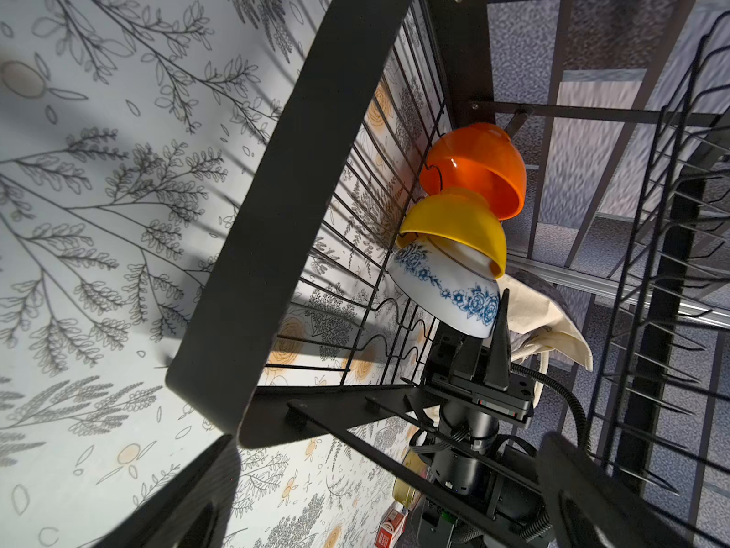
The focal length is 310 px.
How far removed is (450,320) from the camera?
0.777 feet

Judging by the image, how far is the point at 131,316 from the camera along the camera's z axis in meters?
0.142

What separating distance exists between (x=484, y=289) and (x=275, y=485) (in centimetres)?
23.4

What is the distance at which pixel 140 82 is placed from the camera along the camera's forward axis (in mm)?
123

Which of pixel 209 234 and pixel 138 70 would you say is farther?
pixel 209 234

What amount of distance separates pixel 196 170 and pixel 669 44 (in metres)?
0.401

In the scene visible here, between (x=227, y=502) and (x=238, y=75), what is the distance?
0.166 metres

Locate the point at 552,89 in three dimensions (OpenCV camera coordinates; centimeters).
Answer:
(22.2, -20.4, 34.7)

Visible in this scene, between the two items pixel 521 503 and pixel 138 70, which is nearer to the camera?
pixel 138 70

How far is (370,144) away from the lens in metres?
0.254

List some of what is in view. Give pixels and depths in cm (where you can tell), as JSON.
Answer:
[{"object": "yellow bowl", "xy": [459, 227], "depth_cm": 24.9}, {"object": "blue-and-white floral bowl", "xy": [450, 293], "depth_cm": 23.4}, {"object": "orange bowl", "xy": [477, 165]}]

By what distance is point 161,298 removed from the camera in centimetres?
15.1

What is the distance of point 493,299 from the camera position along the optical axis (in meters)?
0.247

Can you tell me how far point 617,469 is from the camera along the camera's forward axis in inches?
8.43

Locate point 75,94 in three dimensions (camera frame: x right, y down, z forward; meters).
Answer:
(-0.097, -0.057, 0.111)

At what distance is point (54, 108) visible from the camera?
0.353 ft

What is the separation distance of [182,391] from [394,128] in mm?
246
